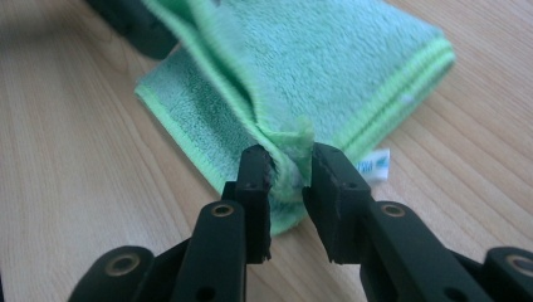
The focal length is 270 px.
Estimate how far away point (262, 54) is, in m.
0.15
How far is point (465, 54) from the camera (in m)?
0.15
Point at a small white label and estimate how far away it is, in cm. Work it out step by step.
Position in the image: (375, 165)
Edges: (373, 151), (373, 183)
Span in pixels = 183 - 151 = 32 px
Physical span ≈ 1.4 cm
Distance from the camera = focal length · physical span / span in pixels = 270 · 1.4 / 32 = 11.8 cm
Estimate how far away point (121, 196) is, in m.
0.14
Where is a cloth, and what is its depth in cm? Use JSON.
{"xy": [327, 69], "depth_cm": 13.8}
